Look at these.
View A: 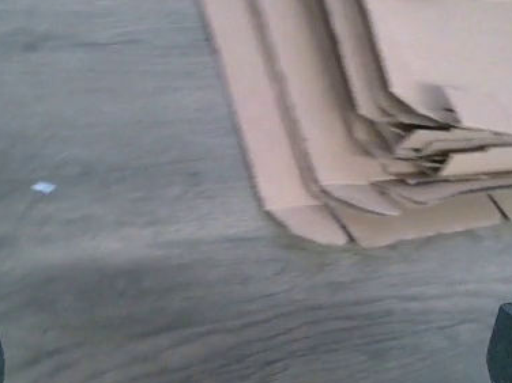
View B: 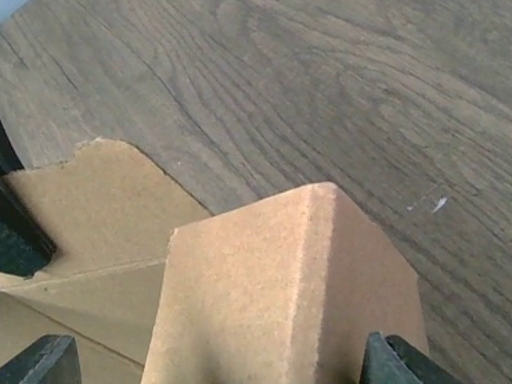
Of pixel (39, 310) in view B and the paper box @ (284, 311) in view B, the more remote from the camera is pixel (39, 310) in view B.
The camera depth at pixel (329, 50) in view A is 55 centimetres.
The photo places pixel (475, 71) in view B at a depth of 37 centimetres.
